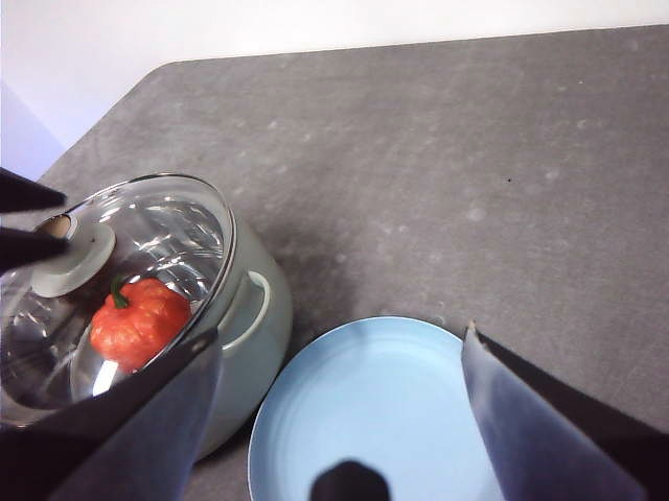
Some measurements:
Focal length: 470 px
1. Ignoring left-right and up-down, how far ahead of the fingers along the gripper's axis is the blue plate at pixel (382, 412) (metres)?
0.190 m from the fingertips.
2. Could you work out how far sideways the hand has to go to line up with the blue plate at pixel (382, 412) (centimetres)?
3.2 cm to the right, roughly.
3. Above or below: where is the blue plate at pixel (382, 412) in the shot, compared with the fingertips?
The blue plate at pixel (382, 412) appears below the fingertips in the shot.
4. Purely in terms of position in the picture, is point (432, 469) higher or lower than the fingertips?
Point (432, 469) is lower in the picture.
